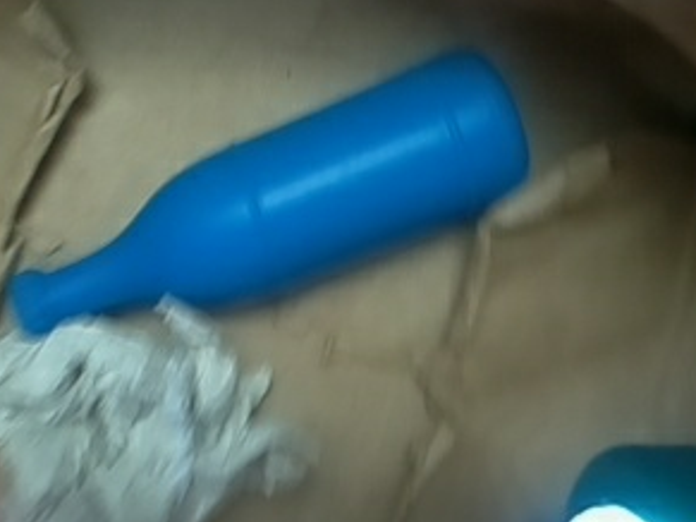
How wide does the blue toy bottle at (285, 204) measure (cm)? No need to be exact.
About 3 cm
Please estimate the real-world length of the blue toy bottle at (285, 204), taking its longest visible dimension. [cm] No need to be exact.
About 11 cm
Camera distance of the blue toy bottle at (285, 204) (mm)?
About 158 mm
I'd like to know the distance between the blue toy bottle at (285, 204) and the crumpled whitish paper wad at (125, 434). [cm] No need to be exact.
About 5 cm
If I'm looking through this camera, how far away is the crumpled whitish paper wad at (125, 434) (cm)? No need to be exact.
About 15 cm
